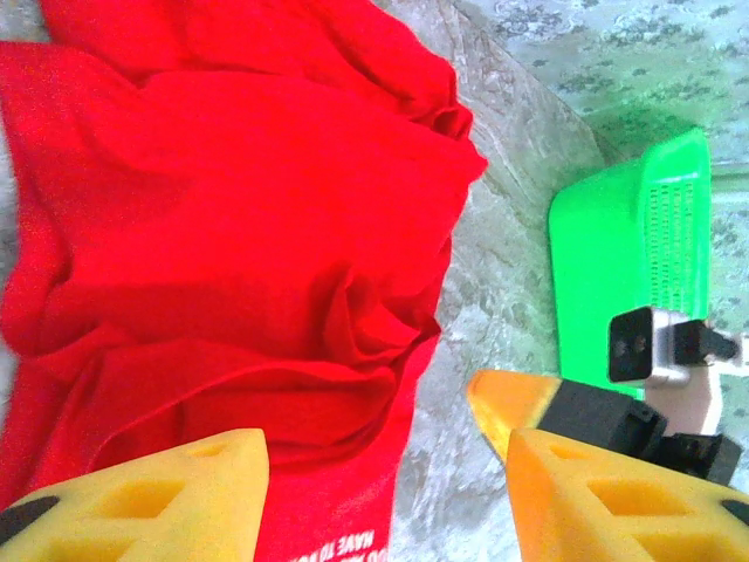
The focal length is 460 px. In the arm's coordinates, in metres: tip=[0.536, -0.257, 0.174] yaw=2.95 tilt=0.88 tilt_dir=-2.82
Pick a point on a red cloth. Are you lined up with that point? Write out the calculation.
Red cloth: pixel (246, 172)
Where the gripper would land if lowered vertically: (181, 368)
Error right in the image ≈ 0.044 m
Error up in the image ≈ 0.079 m
Image right, in the arm's axes = (cos(yaw), sin(yaw)) = (cos(2.95), sin(2.95)) = (-0.982, 0.190)
Image up, in the arm's axes = (-sin(yaw), cos(yaw)) = (-0.190, -0.982)
Move = error right · image right + error up · image up = 0.044 · (-0.982, 0.190) + 0.079 · (-0.190, -0.982) = (-0.058, -0.069) m
Target = tip + move = (0.536, -0.257) + (-0.058, -0.069) = (0.478, -0.326) m
Distance to move = √((-0.058)² + (-0.069)²) = 0.090 m
Lined up (within 0.02 m)? 0.090 ≥ 0.02, so no
